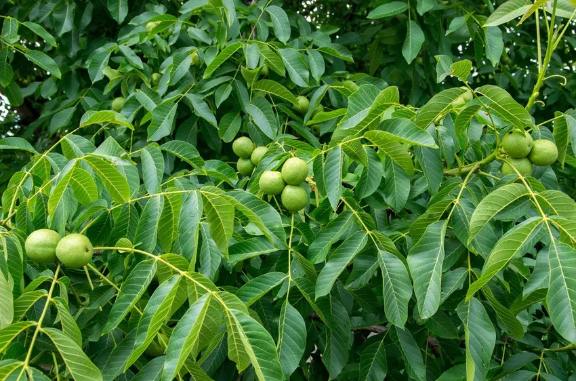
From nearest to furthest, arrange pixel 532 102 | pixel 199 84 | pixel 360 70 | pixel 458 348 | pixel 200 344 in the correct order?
pixel 200 344, pixel 532 102, pixel 458 348, pixel 199 84, pixel 360 70

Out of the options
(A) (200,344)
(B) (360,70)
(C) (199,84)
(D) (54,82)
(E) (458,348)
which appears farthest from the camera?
(B) (360,70)

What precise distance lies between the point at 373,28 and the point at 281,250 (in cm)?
203

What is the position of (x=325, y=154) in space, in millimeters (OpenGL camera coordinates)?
(120, 114, -1758)

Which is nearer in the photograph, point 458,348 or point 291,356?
point 291,356

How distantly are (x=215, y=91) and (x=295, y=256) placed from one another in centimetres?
111

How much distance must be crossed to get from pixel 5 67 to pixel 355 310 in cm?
215

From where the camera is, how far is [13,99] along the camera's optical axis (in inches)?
117

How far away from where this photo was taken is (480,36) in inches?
109

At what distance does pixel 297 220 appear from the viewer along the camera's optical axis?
1.83 m

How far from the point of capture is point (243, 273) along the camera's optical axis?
1.92 meters

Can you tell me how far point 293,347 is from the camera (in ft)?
4.53

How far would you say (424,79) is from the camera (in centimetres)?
315

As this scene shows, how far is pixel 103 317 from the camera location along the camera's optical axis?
1.51m

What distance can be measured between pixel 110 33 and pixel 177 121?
1.02 metres

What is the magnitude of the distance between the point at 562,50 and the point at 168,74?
2.93 meters

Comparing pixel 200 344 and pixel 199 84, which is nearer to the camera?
pixel 200 344

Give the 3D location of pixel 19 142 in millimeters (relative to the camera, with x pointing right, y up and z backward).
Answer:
(-878, 156, -1799)

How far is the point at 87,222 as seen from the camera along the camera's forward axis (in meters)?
1.83

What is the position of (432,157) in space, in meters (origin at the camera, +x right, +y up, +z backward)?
(0.42, 0.10, -1.62)

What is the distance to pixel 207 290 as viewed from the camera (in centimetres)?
125

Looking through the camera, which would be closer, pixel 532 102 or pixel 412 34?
pixel 532 102

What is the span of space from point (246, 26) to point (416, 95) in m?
0.99
